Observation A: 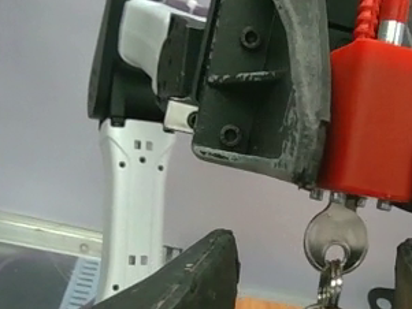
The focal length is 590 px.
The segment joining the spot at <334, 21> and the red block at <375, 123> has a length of 8 cm.
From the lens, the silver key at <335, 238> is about 12 cm away.
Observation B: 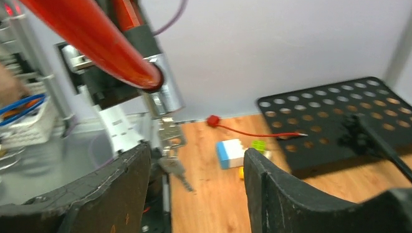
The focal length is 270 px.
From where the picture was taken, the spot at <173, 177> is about 64 cm away.
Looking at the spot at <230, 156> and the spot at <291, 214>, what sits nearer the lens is the spot at <291, 214>.
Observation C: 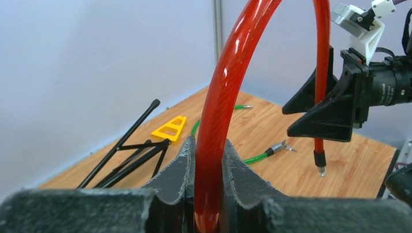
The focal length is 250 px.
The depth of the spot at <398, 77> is 29 cm.
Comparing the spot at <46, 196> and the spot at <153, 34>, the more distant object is the spot at <153, 34>.
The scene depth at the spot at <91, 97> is 74 cm.
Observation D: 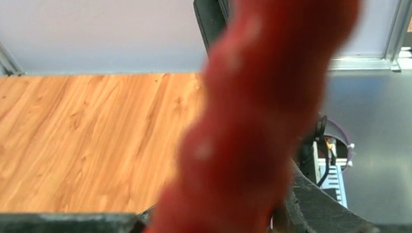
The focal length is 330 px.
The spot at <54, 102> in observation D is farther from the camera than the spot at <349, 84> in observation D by 11 cm.
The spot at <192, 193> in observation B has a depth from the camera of 60 cm.
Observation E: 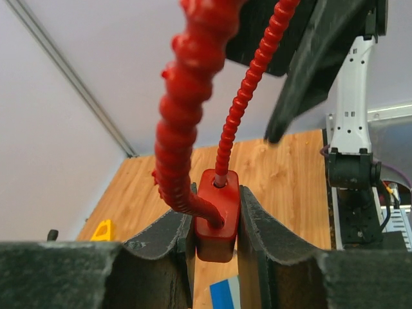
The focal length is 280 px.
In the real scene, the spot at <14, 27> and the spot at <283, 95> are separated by 93 cm, point to point.
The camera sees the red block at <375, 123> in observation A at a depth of 11 cm.
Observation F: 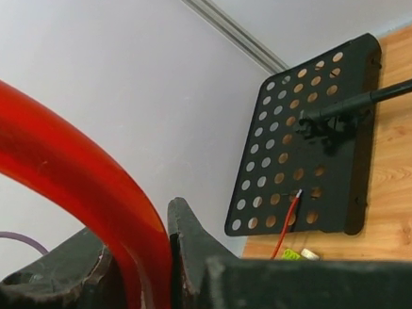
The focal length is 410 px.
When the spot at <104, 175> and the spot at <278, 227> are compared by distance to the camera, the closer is the spot at <104, 175>.
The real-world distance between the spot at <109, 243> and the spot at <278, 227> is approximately 65 cm.
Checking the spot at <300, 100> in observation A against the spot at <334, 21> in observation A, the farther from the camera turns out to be the spot at <334, 21> in observation A.
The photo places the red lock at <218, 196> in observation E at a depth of 11 cm.
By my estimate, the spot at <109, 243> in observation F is 8 cm from the camera.
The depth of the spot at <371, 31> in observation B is 75 cm.
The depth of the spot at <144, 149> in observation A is 56 cm.
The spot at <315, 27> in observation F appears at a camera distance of 89 cm.
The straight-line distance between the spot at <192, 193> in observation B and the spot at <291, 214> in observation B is 56 cm.
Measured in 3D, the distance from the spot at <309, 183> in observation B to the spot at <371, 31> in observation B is 48 cm.
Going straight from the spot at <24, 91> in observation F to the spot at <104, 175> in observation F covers 69 cm.
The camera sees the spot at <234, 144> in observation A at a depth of 18 cm.
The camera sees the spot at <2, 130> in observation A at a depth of 81 cm.
